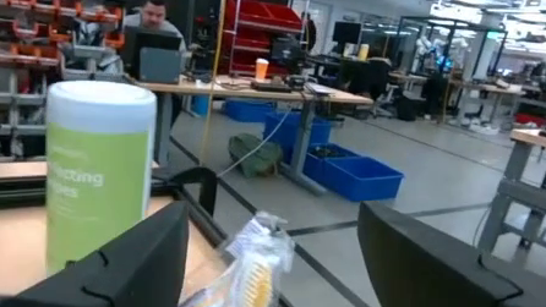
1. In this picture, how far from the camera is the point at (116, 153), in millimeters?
Approx. 364 mm
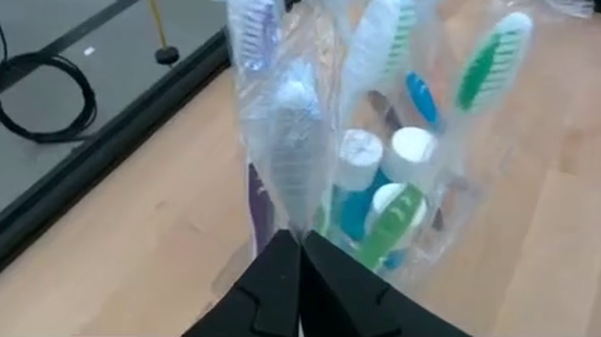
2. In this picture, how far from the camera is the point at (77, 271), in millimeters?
Approx. 252 mm
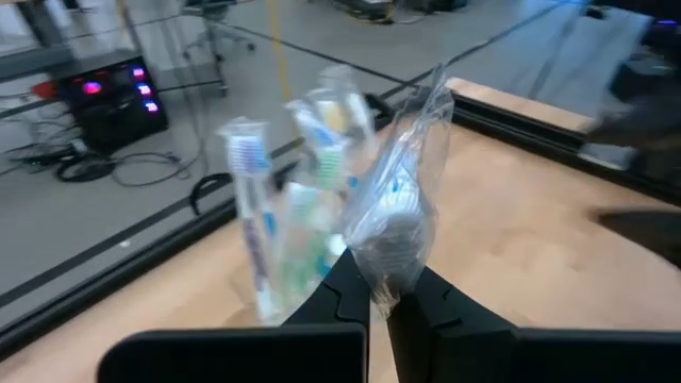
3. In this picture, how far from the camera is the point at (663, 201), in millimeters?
Approx. 435 mm
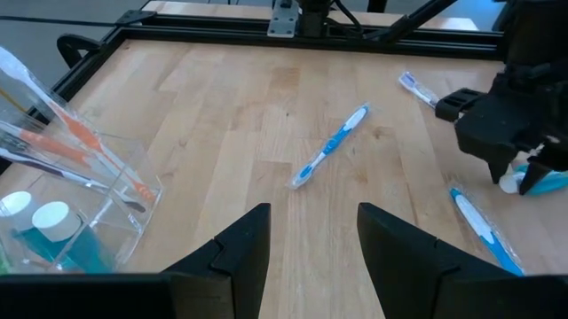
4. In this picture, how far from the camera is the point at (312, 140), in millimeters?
Approx. 385 mm
